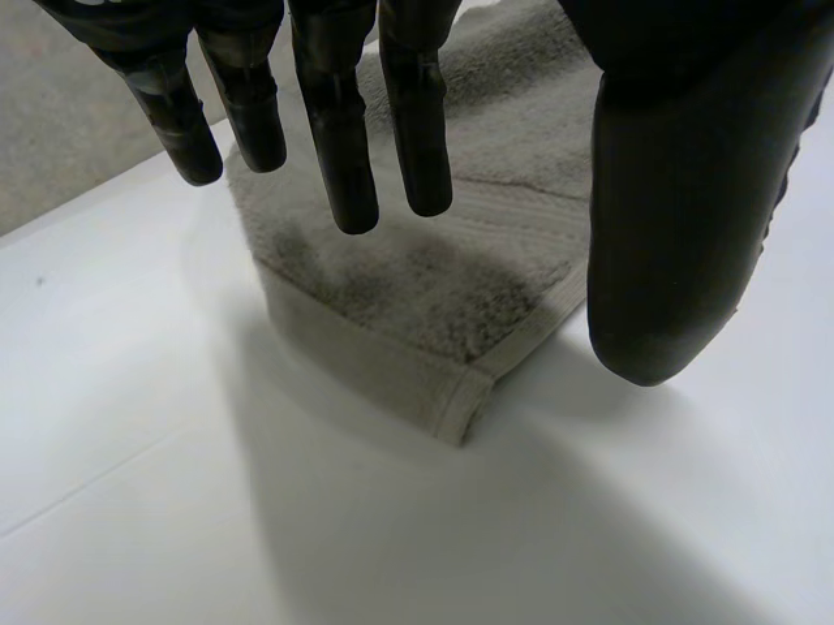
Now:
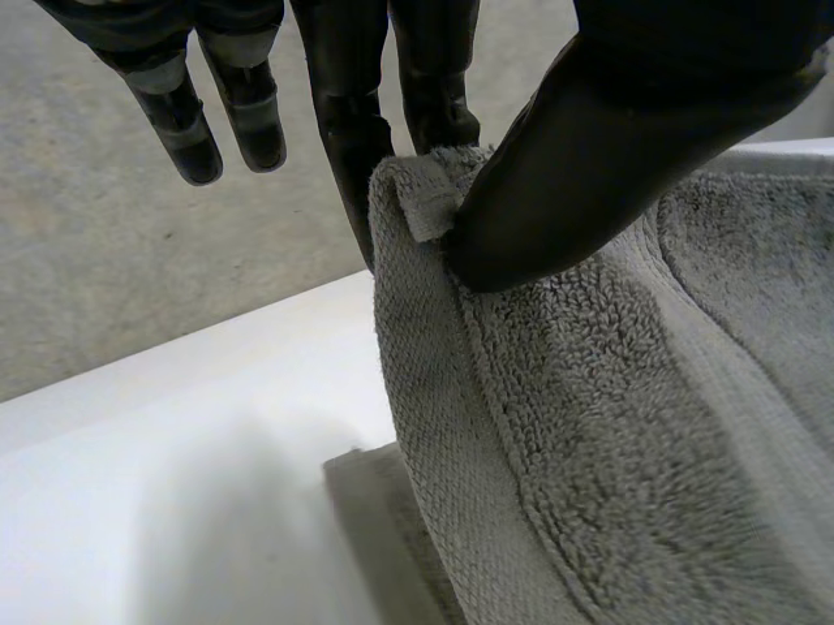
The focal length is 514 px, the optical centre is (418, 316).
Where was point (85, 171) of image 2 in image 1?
out of view
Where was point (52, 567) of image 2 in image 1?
[104, 250]
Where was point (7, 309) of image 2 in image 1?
[32, 128]
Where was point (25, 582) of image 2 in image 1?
[90, 257]
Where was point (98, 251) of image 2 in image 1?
[90, 68]
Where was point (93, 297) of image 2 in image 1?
[98, 112]
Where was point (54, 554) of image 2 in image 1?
[103, 246]
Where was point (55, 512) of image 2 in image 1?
[100, 232]
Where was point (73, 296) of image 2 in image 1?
[82, 112]
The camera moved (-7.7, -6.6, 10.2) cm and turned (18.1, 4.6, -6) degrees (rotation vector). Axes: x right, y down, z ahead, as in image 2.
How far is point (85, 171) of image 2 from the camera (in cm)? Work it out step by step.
Match in image 1: out of view, so can't triangulate
Depth by eye ≈ 45.5 cm
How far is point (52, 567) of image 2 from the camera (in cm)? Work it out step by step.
Match in image 1: (104, 250)
Lens distortion: small
Corrected for the turn = (104, 250) rotated by (-18.1, -4.6, 6) degrees = (45, 378)
Shift in y = 378 − 567 = -189 px
Pixels from centre = 378 − 316 = 62 px
Depth = (focal length × move down − pixels from centre × move ahead) / shift = (514 × (-6.6) − 62 × 10.2) / (-189) = (-3392.4 − 632.4) / (-189) = -4024.8 / (-189) = 21.3 cm
